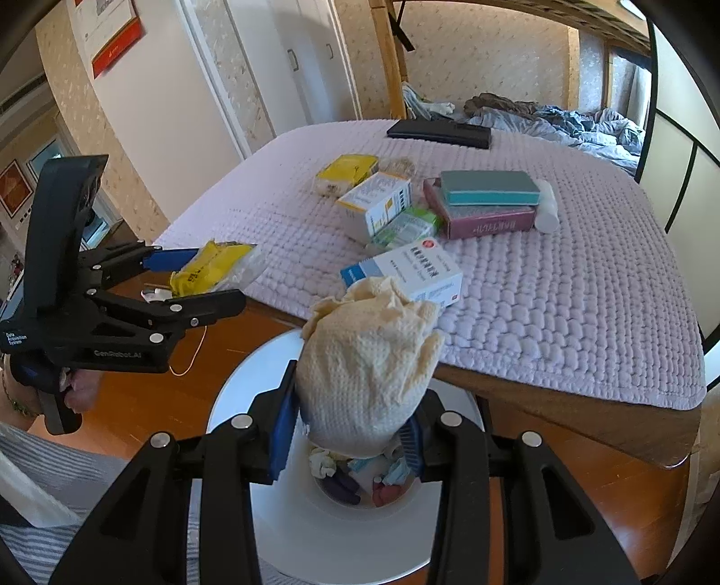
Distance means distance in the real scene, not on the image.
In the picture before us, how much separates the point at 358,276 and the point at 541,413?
155 mm

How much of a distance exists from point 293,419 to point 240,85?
1.04 meters

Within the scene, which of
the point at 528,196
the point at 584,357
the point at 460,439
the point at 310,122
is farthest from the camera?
the point at 310,122

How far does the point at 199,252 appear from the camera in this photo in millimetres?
193

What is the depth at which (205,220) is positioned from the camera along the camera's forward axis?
14.10 inches

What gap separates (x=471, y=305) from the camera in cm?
18.9

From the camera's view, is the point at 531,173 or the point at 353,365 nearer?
the point at 353,365

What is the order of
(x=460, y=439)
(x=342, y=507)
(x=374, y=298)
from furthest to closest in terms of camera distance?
(x=342, y=507) → (x=374, y=298) → (x=460, y=439)

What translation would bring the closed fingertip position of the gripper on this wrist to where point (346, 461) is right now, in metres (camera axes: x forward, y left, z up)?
(0.248, 0.003, -0.203)

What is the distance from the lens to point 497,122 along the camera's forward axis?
118.9 cm

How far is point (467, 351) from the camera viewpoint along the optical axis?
0.17m

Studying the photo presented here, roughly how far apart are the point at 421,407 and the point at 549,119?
233.8cm

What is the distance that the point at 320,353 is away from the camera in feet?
0.30

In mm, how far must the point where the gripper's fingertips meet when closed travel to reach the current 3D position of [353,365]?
47

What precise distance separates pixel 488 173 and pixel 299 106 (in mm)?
1352

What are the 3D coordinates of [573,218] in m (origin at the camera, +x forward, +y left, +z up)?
(0.216, -0.242, 0.092)

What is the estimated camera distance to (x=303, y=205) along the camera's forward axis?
0.32 m

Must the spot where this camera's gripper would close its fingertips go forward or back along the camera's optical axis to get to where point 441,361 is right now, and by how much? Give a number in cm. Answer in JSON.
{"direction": "forward", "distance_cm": 4.4}

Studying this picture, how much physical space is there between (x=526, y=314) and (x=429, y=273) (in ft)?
0.27

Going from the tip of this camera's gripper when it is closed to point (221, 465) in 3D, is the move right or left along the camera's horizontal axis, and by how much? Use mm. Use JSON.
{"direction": "left", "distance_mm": 33}

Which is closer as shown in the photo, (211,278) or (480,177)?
(211,278)

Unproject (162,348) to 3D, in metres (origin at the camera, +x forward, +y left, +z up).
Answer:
(0.105, 0.084, -0.020)

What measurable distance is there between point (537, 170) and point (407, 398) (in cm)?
37.0

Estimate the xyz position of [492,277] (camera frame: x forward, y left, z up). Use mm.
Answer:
(200, -115, 21)

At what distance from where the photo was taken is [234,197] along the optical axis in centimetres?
37.9

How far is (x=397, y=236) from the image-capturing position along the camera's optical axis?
0.723 feet

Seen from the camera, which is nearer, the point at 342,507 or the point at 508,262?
the point at 508,262
